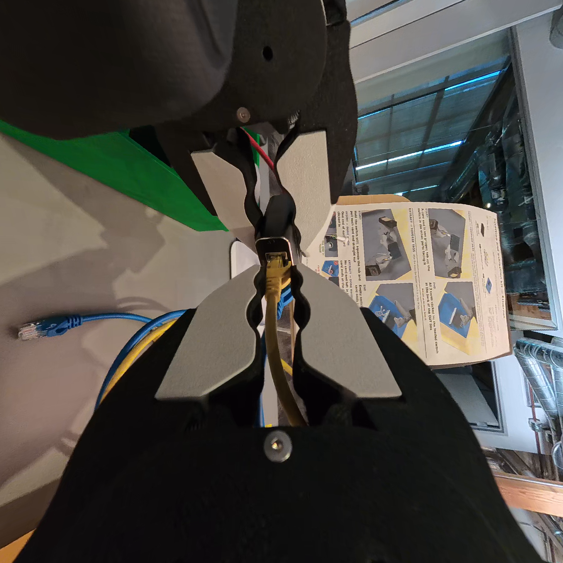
Measured in 3D, the distance from pixel column 418, row 38 to pixel column 369, row 147 is 221 centimeters.
Measured from the camera, pixel column 418, row 38 sits behind pixel column 76, row 400 by 220 centimeters.
distance from pixel column 400, row 303 to pixel column 342, row 300 is roughly 35 centimeters
